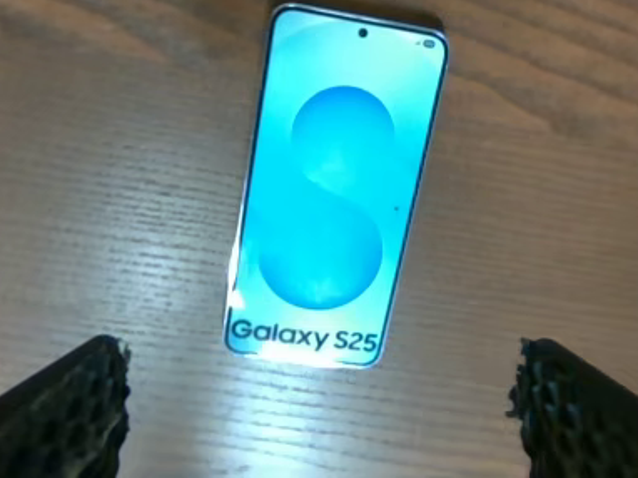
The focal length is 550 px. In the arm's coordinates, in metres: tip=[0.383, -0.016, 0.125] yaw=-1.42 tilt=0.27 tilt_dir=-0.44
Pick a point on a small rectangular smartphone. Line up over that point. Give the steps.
Small rectangular smartphone: pixel (354, 62)
Where the gripper would land: (269, 191)
Offset right in the image ≈ 0.032 m
Offset up in the image ≈ 0.051 m
Image right, in the arm's axes = (cos(yaw), sin(yaw)) = (cos(-1.42), sin(-1.42)) = (0.150, -0.989)
Image up, in the arm's axes = (-sin(yaw), cos(yaw)) = (0.989, 0.150)
Move = offset right * image right + offset up * image up = 0.032 * (0.150, -0.989) + 0.051 * (0.989, 0.150) = (0.055, -0.024) m
Target = tip + move = (0.383, -0.016) + (0.055, -0.024) = (0.438, -0.040) m
Distance to move = sqrt(0.055^2 + (-0.024)^2) = 0.060 m
Lined up already (within 0.02 m)? 0.060 >= 0.02, so no
